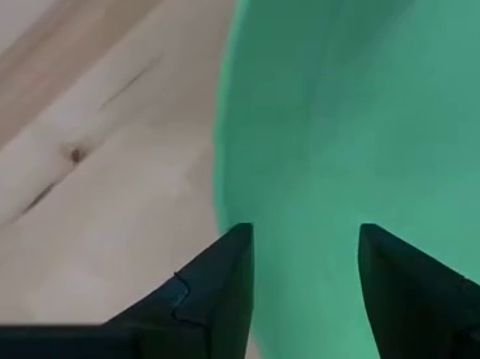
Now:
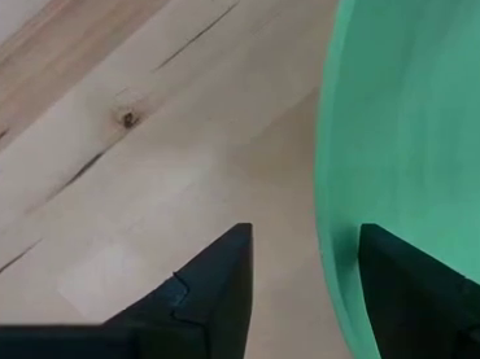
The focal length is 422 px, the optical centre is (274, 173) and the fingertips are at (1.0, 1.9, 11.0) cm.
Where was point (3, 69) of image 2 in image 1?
out of view
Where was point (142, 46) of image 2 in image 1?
[85, 90]
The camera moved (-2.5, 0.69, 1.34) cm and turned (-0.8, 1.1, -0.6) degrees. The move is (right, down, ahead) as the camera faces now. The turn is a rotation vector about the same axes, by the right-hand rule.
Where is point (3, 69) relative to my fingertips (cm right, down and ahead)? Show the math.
Match in image 1: out of view, so can't triangulate
Estimated depth: about 12.0 cm
Right of the camera = (x - centre x) * depth / focal length = (3 - 274) * 12.0 / 422 = -7.7 cm
Down from the camera = (y - centre y) * depth / focal length = (69 - 173) * 12.0 / 422 = -3.0 cm
From the fingertips = (right, down, depth) - fingertips = (-7.7, -3.0, 12.0) - (1.0, 1.9, 11.0) = (-8.7, -4.9, 1.0) cm
Would closing now pinch that exact spot? no
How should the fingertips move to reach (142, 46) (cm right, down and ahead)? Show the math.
Match in image 1: (85, 90)
Lens distortion: small
With the camera's turn undone = (85, 90) rotated by (0.8, -1.1, 0.6) degrees = (76, 81)
Parallax in x = 76 - 142 = -66 px
Pixels from centre = 76 - 274 = -198 px
Depth = (focal length * move right - pixels from centre * move ahead) / parallax = (422 * (-2.5) - (-198) * 1.34) / (-66) = (-1055 - (-265.32)) / (-66) = -789.68 / (-66) = 12.0 cm
Right of the camera = (x - centre x) * depth / focal length = (142 - 274) * 12.0 / 422 = -3.8 cm
Down from the camera = (y - centre y) * depth / focal length = (46 - 173) * 12.0 / 422 = -3.6 cm
From the fingertips = (right, down, depth) - fingertips = (-3.8, -3.6, 12.0) - (1.0, 1.9, 11.0) = (-4.8, -5.5, 1.0) cm
Would closing now pinch that exact spot? no
